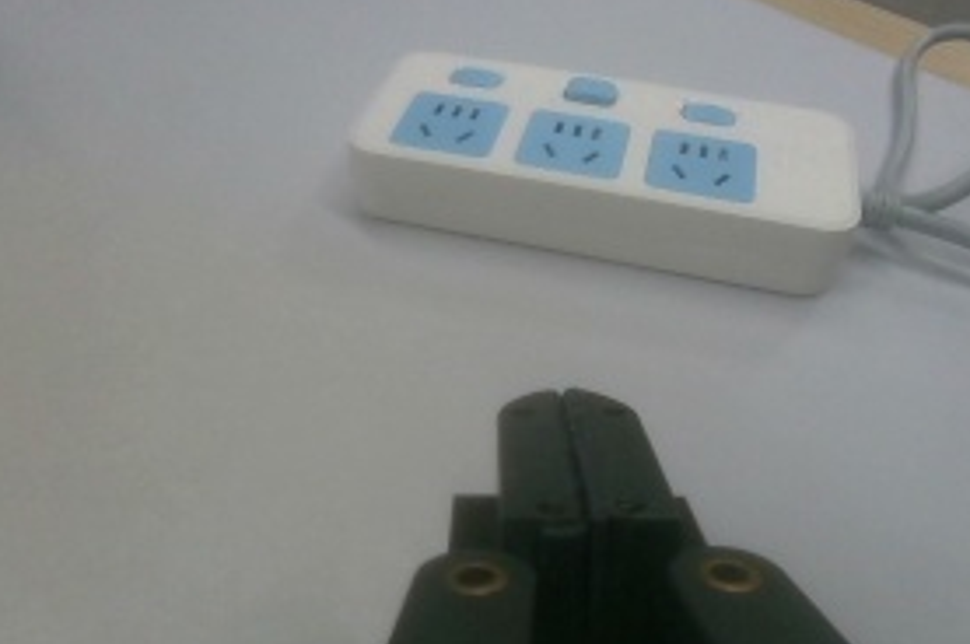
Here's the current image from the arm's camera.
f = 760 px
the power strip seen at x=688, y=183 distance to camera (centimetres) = 23.7
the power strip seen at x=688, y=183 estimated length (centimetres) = 16.1
